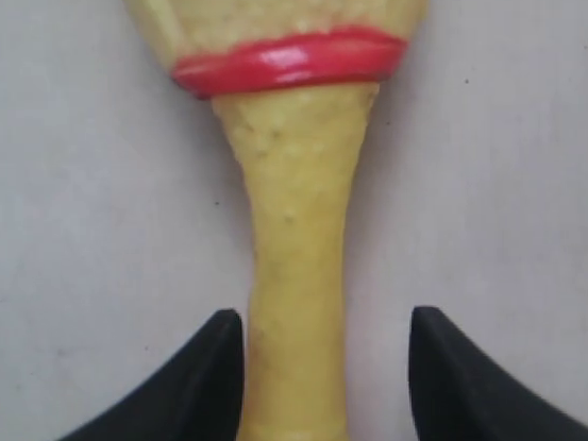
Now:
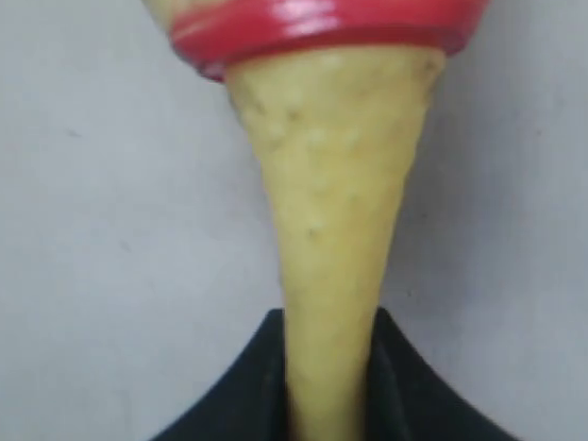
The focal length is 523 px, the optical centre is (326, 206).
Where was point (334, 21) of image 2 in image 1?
moved
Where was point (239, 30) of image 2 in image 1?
moved
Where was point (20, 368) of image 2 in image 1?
out of view
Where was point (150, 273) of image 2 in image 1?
out of view
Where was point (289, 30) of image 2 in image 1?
moved
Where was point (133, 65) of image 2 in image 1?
out of view
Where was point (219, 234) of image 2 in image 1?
[32, 202]
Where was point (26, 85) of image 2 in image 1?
out of view
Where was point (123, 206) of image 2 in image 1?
out of view
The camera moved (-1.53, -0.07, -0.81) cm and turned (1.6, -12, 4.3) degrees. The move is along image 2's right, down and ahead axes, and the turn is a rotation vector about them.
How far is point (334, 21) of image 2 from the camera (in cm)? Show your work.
Same point in image 1: it moved, so can't triangulate
Estimated depth ≈ 6.8 cm
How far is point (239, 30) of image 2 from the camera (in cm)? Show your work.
Same point in image 1: it moved, so can't triangulate
Estimated depth ≈ 7.2 cm
